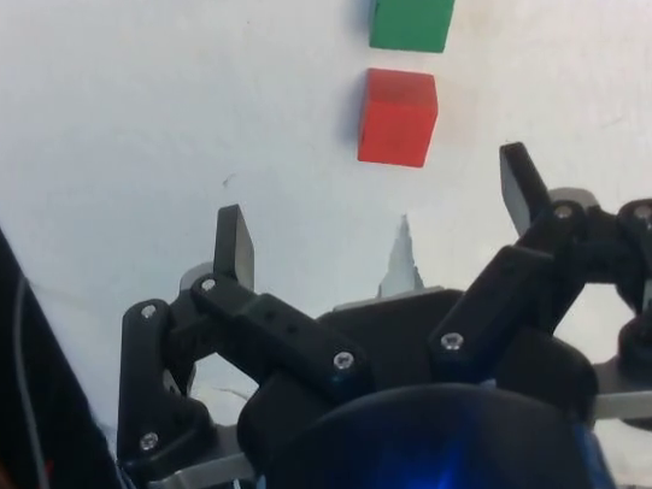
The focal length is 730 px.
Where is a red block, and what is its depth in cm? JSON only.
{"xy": [399, 118], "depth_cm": 50.8}
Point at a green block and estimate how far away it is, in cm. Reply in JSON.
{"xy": [411, 18], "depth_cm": 45.9}
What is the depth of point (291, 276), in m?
0.688
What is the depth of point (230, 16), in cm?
52.3
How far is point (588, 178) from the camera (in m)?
0.588
